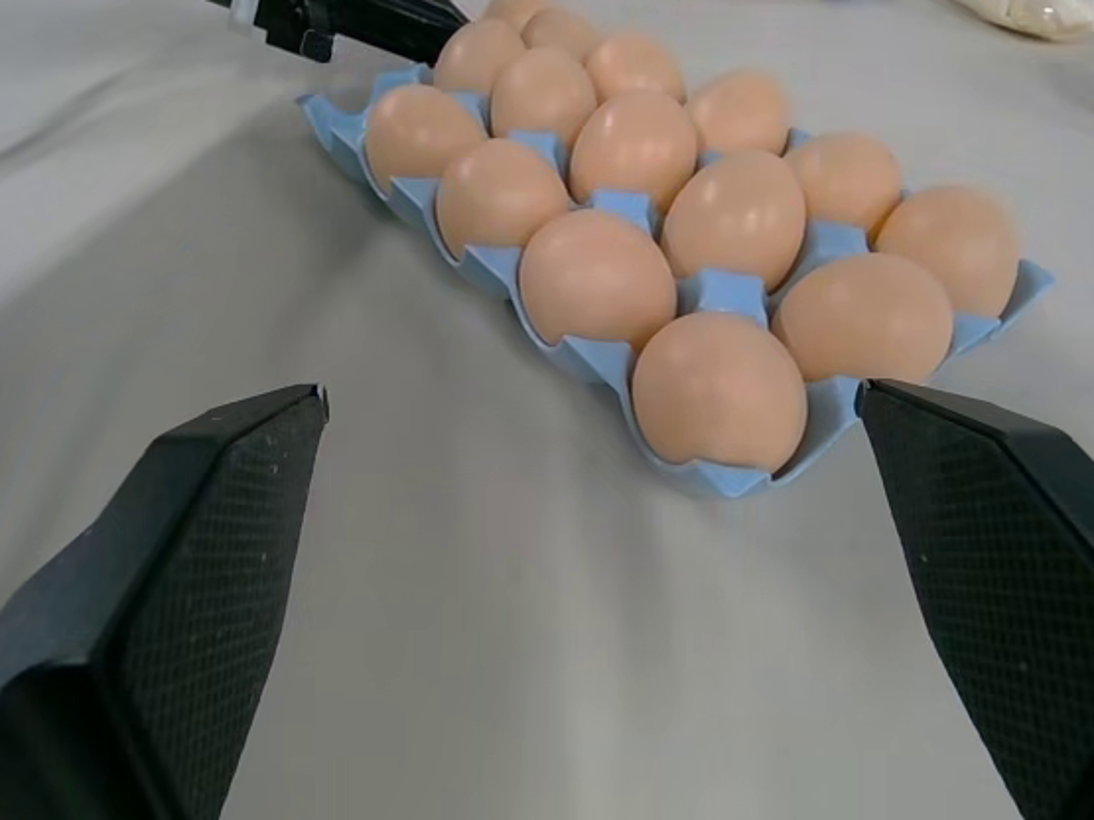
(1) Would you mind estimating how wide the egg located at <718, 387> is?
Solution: 4.2 cm.
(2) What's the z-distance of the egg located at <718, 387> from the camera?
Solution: 18.6 cm.
